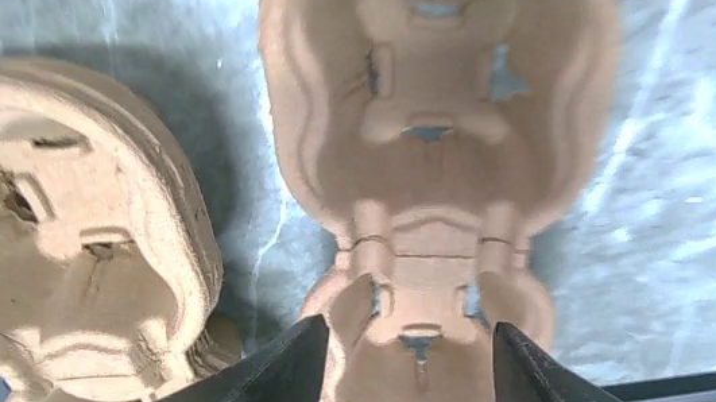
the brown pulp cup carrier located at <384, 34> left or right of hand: left
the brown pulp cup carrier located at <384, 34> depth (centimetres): 18.7
